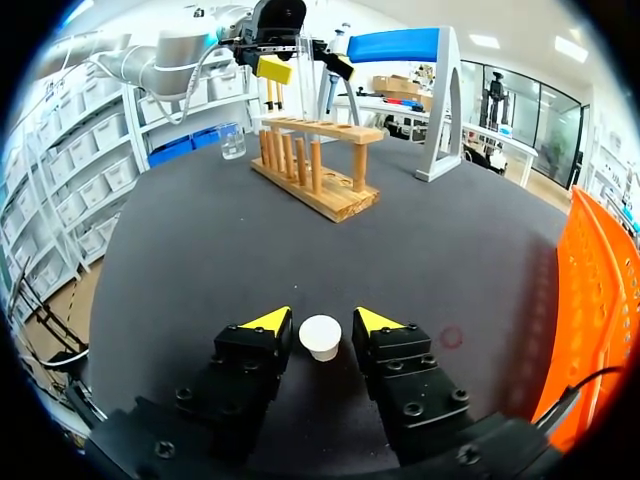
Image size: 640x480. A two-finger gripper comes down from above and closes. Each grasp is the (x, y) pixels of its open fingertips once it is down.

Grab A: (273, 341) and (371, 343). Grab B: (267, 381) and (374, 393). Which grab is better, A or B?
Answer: A

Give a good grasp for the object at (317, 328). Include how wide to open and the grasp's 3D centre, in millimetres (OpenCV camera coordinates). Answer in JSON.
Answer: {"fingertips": [[286, 350], [357, 339]], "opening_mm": 42, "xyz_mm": [-1, 65, 109]}

